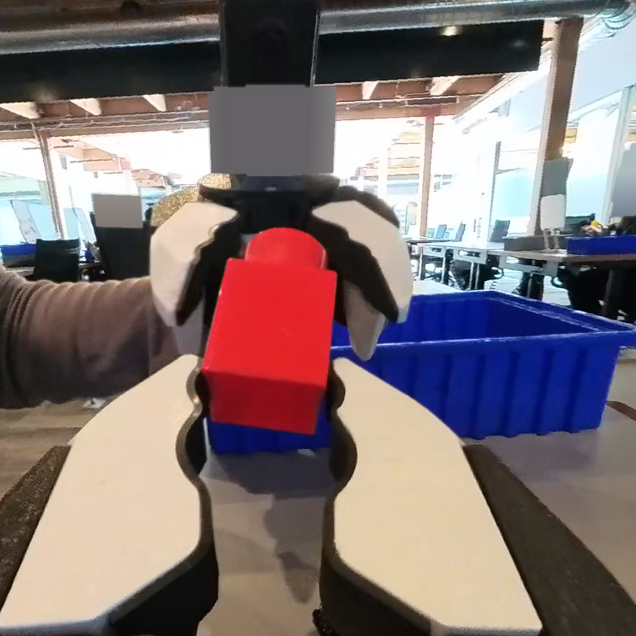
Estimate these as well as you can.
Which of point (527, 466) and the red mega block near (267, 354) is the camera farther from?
Point (527, 466)

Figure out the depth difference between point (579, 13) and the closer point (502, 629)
~4.832 m

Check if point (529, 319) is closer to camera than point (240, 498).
No

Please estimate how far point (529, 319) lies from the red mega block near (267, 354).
~0.564 m

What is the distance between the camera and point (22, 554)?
~0.061 m

